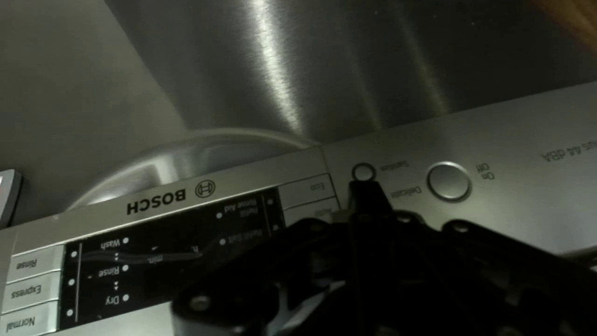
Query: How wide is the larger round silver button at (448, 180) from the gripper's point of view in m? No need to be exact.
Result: 0.02
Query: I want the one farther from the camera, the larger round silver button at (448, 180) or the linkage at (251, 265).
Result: larger round silver button
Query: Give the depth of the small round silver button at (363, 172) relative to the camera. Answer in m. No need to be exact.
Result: 0.19
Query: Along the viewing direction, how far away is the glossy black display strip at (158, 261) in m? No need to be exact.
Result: 0.18
